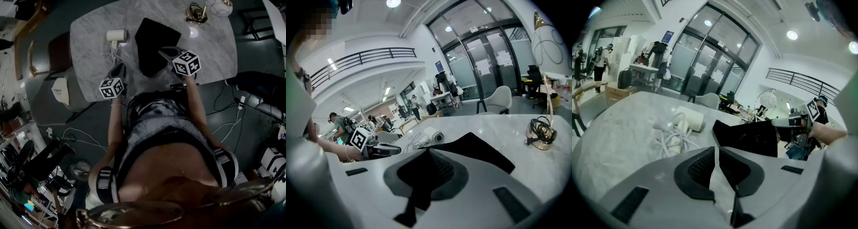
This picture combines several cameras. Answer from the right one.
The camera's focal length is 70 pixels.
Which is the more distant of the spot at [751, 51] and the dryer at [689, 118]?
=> The spot at [751, 51].
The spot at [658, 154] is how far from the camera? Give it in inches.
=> Approximately 5.3 inches.
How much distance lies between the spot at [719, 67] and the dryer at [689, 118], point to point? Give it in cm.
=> Approximately 330.0 centimeters.
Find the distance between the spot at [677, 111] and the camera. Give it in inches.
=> Approximately 9.1 inches.
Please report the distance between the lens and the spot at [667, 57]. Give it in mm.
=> Approximately 1555 millimeters.
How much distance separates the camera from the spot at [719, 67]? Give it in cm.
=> Approximately 275.6 centimeters.
